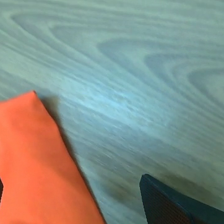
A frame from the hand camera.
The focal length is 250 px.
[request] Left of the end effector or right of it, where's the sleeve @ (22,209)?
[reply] left
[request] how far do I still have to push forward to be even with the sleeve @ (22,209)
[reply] roughly 1.3 centimetres
